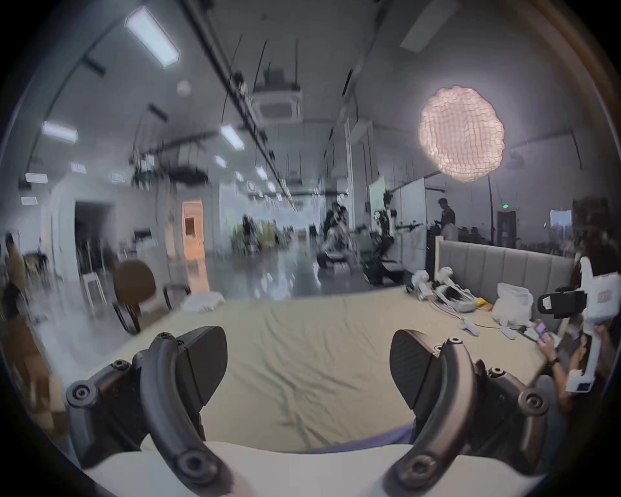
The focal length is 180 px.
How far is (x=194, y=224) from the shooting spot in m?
6.42

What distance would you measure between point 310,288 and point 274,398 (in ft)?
8.85

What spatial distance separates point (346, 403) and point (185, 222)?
8.03 metres

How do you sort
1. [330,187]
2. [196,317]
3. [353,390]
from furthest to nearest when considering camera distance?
[330,187]
[196,317]
[353,390]

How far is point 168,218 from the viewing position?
5.80 metres

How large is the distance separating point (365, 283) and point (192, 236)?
6.72 meters

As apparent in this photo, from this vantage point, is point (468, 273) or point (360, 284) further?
point (360, 284)

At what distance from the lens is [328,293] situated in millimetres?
2788

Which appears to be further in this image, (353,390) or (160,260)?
(160,260)

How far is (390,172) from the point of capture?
6902mm

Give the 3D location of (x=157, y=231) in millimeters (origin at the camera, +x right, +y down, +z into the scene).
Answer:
(-6046, -697, 5556)

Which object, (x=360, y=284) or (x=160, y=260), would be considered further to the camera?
(x=360, y=284)

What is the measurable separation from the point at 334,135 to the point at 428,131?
20.898ft

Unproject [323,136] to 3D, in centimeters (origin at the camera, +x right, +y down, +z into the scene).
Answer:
(55.1, -473.8, 678.7)

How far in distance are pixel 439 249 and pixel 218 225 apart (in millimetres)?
7131

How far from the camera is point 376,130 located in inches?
249.39

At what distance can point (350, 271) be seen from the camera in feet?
12.96

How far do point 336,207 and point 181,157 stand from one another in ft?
21.02

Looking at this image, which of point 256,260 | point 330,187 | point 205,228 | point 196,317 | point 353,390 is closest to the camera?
point 353,390

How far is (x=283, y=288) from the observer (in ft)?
10.28

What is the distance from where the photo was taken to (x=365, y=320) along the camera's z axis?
2.853 ft

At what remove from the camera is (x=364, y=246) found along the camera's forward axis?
15.637 ft

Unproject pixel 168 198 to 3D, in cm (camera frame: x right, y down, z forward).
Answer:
(-572.1, -204.2, 576.0)
